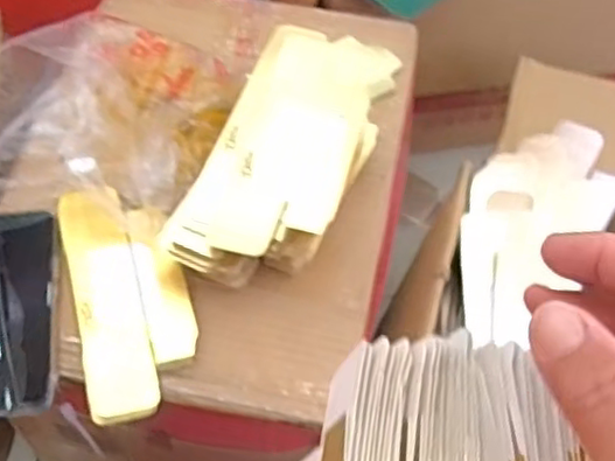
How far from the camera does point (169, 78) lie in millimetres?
640

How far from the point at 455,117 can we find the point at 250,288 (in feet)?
1.700

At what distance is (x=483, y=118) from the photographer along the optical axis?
3.234 ft

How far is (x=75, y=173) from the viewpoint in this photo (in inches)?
21.71

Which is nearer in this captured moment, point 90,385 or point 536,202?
point 90,385

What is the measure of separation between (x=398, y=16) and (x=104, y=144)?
0.331 meters

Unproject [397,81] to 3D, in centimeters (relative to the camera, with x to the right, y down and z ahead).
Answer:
(8.0, -13.3, 69.8)

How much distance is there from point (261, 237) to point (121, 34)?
243 mm

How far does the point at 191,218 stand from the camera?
52.5 centimetres

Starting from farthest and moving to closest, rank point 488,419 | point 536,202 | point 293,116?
point 536,202 > point 293,116 > point 488,419

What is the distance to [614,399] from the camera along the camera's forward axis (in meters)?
0.227

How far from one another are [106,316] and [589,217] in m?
0.434

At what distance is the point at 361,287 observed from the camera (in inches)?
23.08

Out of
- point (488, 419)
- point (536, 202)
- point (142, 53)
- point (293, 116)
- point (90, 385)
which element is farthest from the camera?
point (536, 202)

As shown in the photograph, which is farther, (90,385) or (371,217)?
(371,217)

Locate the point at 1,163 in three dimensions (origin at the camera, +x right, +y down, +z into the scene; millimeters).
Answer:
(-235, -51, 581)

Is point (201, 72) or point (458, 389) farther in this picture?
point (201, 72)

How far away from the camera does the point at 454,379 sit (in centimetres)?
28.3

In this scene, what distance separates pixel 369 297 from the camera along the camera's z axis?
0.584m

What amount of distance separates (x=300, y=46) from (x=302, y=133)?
86mm

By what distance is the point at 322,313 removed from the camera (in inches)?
22.41

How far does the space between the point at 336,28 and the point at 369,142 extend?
0.601 feet

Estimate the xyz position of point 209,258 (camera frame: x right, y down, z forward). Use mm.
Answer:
(-69, 20, 527)
